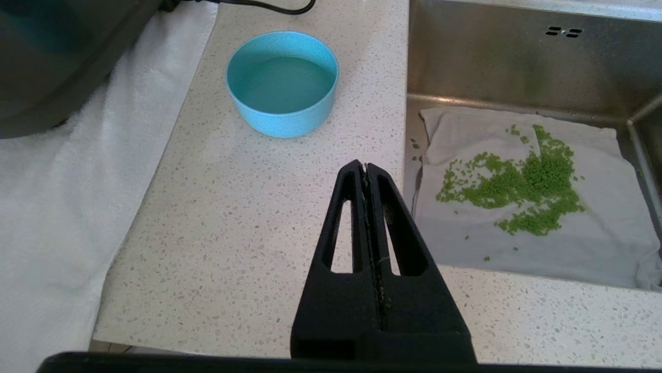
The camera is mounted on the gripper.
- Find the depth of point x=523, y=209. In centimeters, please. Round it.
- 60 cm.
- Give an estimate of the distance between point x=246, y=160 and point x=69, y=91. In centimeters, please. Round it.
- 18 cm.
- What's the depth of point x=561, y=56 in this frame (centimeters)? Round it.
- 57 cm.
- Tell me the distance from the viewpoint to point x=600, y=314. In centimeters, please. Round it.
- 30 cm.
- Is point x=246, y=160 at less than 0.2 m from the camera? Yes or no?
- No.
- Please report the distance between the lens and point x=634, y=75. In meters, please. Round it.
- 0.59 m.
